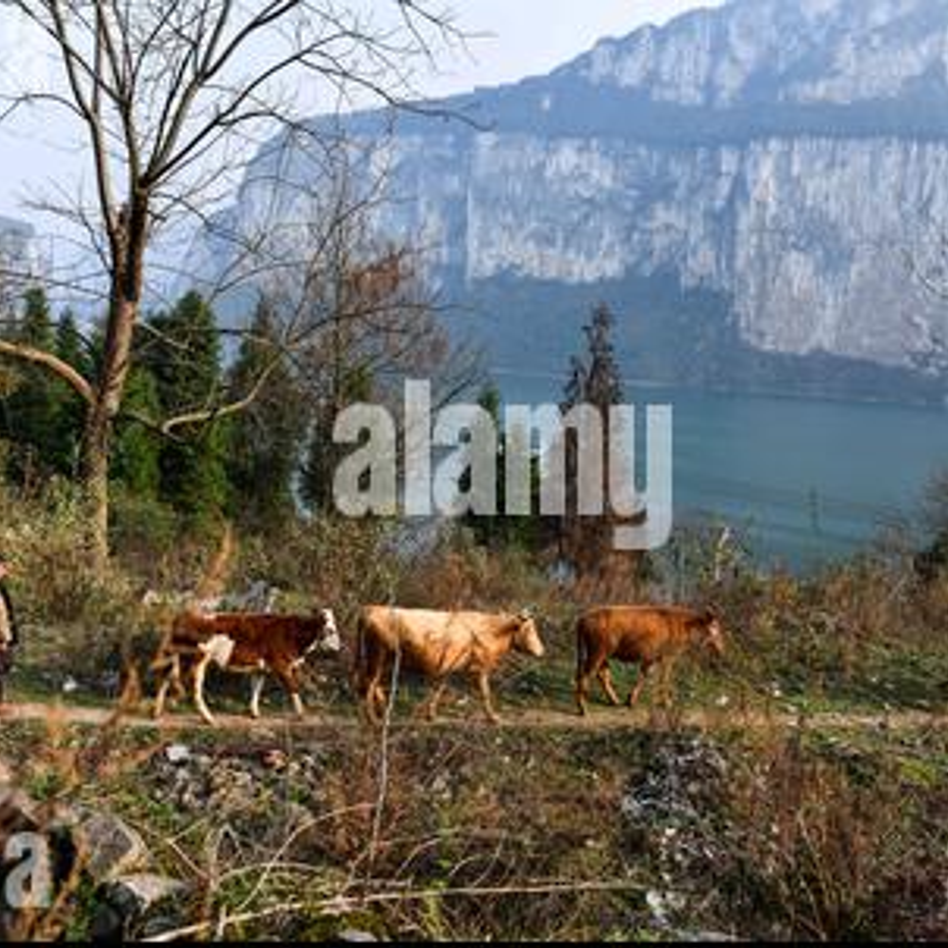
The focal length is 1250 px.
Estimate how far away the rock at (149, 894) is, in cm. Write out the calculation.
Edge pixels: (105, 893), (185, 889)
Real size ≈ 35.8 cm
Size in the image = sqrt((185 - 105)^2 + (893 - 889)^2) = 80 px
Depth = focal length * real size / size in the image = 1250 * 35.8 / 80 = 559.4 cm
